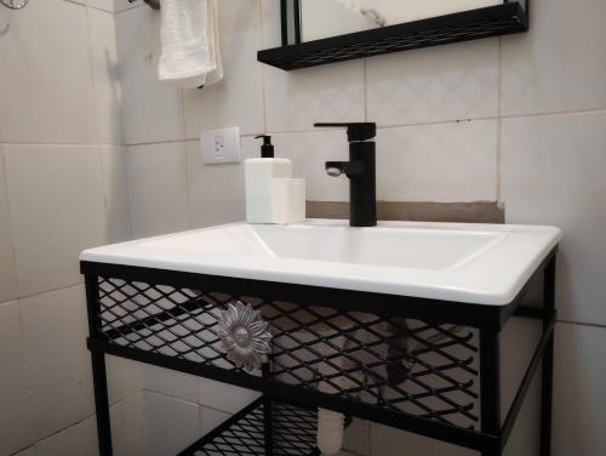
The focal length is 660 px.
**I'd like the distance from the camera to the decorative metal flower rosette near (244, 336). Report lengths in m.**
around 0.912 metres

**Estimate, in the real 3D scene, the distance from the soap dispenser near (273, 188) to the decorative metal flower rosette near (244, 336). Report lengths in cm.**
around 40.3 centimetres

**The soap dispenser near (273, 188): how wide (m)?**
around 0.113 metres

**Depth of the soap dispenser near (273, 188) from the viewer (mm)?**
around 1246 millimetres

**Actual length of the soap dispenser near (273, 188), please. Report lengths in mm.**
around 171 millimetres

